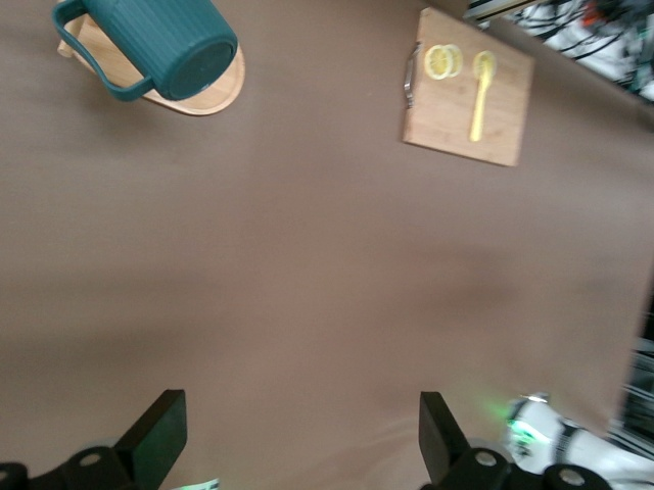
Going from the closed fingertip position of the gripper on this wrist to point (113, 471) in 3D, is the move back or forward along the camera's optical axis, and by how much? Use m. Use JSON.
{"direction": "back", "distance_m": 0.066}

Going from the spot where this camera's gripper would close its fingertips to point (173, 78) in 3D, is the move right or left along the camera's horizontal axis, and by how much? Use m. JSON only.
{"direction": "left", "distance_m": 0.112}

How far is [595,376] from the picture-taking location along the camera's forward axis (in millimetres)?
1351

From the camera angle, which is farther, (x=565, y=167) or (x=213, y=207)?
(x=565, y=167)

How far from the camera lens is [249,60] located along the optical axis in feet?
1.87

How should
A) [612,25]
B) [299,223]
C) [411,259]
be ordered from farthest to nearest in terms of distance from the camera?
1. [612,25]
2. [411,259]
3. [299,223]

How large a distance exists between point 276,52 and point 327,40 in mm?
93

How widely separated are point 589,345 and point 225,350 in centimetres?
121.2

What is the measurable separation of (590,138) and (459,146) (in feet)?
1.72

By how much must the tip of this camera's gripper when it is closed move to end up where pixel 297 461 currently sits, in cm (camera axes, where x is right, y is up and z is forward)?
(-5.2, -34.6, 59.0)

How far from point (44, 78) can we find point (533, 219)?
101.4cm

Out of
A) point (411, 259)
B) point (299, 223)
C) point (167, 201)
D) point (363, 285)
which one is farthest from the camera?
point (411, 259)

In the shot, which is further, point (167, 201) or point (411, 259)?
point (411, 259)

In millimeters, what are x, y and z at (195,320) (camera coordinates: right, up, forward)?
(-205, -108, 602)

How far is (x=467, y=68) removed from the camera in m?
0.76

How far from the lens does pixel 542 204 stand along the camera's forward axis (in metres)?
1.00

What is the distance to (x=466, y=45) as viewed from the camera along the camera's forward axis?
0.75 metres

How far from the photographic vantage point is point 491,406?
3.467 ft

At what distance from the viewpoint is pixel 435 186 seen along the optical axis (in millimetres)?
802

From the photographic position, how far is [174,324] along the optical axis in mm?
587

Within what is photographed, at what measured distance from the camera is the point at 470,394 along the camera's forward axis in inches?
39.29

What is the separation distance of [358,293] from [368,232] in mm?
118

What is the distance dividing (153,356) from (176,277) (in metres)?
0.12

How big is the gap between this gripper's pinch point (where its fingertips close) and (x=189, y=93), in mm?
291

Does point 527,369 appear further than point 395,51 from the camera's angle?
Yes

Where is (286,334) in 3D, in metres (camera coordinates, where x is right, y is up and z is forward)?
(-0.076, -0.148, 0.689)

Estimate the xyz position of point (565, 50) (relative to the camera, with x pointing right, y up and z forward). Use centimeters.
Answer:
(55.7, 47.1, 92.9)
